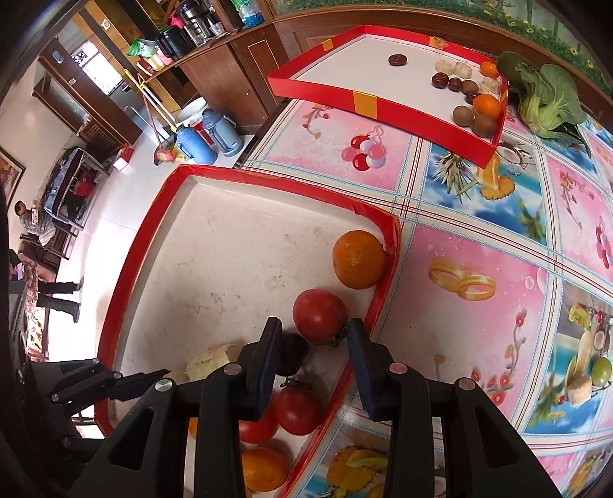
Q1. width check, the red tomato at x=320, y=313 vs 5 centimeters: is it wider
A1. No.

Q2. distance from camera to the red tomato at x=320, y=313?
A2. 12.4 centimeters.

